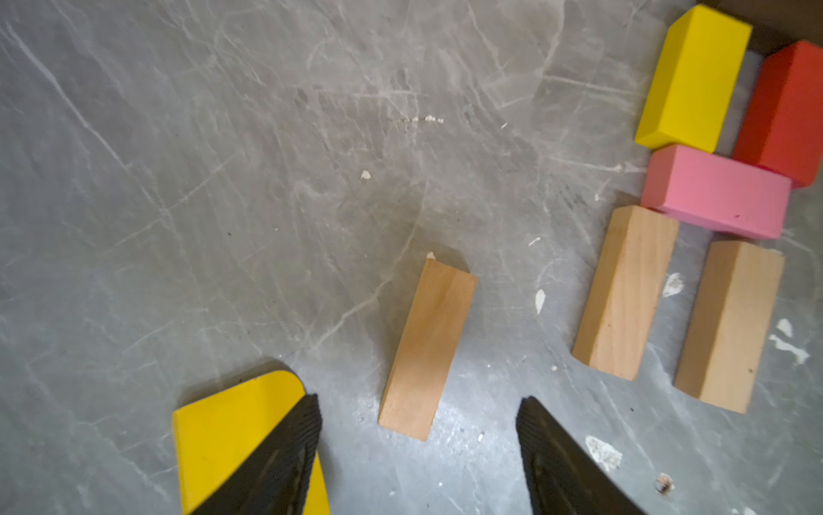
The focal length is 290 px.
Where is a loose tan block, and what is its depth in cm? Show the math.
Location: (427, 348)
Edge pixels: (400, 433), (453, 267)
Span in pixels = sqrt((453 - 400)^2 + (433 - 267)^2) = 174 px
Actual span: about 7.5 cm
Distance from the camera = focal length * actual span / span in pixels = 290 * 7.5 / 174 = 12.5 cm
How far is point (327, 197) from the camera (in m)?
0.143
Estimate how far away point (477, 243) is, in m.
0.146
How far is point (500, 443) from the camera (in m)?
0.147
